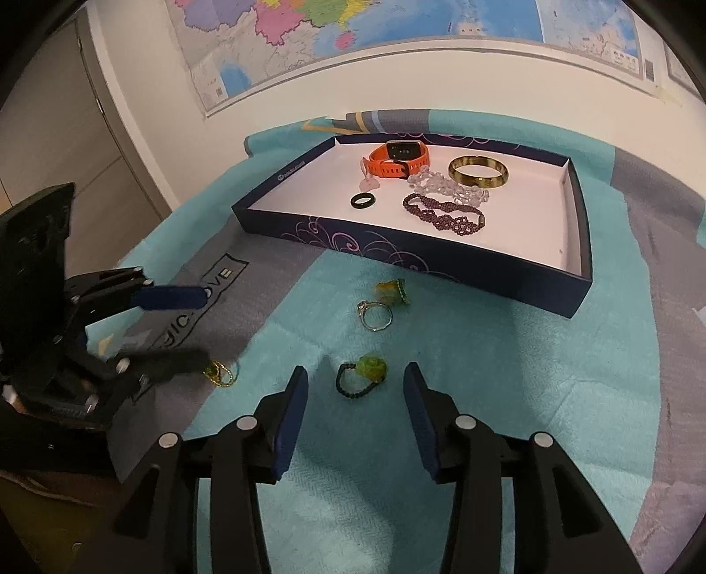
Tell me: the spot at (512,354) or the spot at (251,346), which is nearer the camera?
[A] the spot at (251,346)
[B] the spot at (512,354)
B
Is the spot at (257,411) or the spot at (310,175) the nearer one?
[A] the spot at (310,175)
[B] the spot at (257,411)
B
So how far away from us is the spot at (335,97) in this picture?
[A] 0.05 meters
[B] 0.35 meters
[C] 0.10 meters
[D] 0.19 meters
B
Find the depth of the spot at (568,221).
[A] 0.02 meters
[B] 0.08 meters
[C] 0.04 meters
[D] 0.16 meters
D
